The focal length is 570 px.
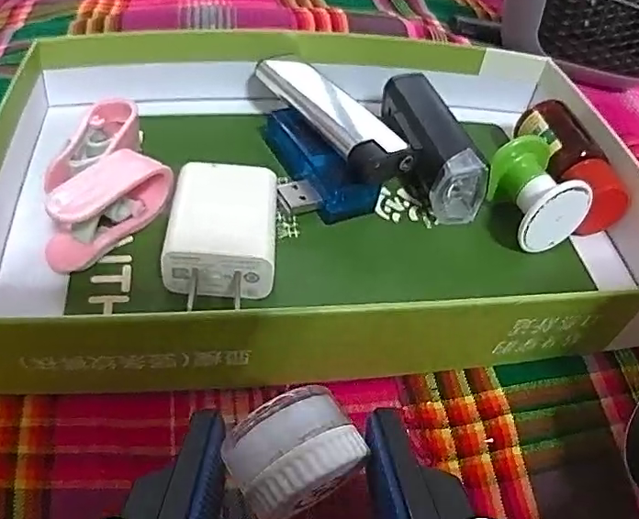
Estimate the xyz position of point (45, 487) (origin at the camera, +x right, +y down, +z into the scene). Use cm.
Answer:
(-6.8, 5.7, 12.2)

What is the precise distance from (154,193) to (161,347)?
7.3 cm

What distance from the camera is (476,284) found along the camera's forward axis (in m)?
0.189

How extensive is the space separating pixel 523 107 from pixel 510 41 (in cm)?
6.6

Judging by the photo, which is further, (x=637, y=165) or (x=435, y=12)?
(x=435, y=12)

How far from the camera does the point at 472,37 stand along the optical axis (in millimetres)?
341

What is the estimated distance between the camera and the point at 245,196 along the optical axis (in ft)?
0.561

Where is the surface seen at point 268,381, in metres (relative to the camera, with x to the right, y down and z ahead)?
(-0.013, 0.032, 0.147)

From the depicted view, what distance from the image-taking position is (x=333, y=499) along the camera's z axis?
13.3cm

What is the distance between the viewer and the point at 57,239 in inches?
6.40

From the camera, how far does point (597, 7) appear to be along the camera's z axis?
0.907 ft

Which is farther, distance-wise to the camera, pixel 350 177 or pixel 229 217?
pixel 350 177

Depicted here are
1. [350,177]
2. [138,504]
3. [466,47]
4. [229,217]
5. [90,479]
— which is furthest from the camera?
[466,47]

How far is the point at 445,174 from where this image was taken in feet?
0.623

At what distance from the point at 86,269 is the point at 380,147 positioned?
105 millimetres

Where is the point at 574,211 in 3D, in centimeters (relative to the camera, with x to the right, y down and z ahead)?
(9.3, -1.8, 19.2)

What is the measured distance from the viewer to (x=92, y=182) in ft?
0.529

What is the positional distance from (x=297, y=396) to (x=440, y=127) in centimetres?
13.2

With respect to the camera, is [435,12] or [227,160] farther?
[435,12]

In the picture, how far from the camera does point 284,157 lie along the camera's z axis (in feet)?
0.690

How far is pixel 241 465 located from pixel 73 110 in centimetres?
18.5

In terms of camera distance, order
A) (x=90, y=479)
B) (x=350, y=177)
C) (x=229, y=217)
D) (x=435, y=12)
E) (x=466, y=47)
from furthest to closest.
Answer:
(x=435, y=12), (x=466, y=47), (x=350, y=177), (x=229, y=217), (x=90, y=479)

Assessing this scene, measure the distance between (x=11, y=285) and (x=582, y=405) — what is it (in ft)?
0.605
